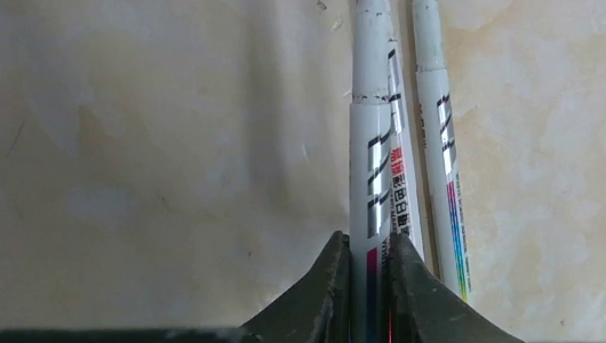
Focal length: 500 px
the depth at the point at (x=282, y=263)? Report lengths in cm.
~16.0 cm
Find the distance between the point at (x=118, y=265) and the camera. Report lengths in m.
~0.149 m
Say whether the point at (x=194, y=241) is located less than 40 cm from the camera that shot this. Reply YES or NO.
YES
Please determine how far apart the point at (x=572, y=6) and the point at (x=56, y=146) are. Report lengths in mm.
~171 mm
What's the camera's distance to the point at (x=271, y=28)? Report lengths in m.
~0.145 m
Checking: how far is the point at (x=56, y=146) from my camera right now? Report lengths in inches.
~5.5 in
